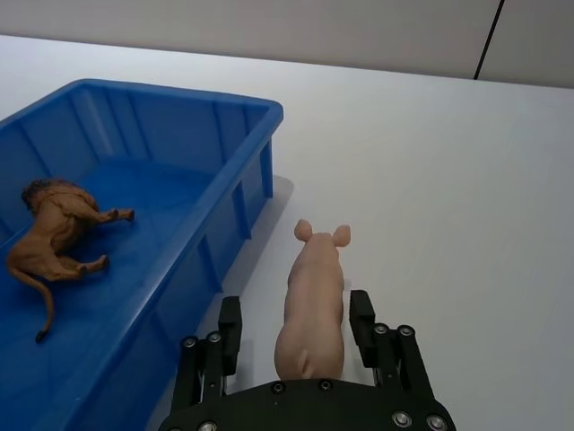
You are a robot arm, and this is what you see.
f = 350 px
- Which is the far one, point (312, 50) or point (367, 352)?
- Point (312, 50)
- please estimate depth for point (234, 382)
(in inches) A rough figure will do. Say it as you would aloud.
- Seven inches
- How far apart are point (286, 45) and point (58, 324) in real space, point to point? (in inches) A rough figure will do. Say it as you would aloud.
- Seventeen inches
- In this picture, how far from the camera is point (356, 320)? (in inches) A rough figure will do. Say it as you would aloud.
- Six inches
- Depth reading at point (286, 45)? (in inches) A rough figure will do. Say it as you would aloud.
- Twenty inches
